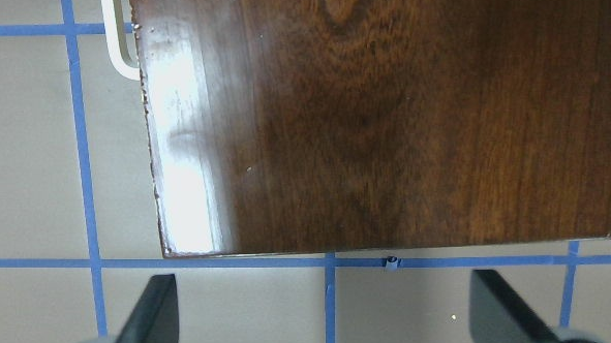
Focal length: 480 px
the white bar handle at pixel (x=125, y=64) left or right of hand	left
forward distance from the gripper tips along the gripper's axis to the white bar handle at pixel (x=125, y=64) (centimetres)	13.9
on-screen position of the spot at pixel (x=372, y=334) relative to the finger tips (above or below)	below
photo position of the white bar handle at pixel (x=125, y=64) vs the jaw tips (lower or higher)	higher
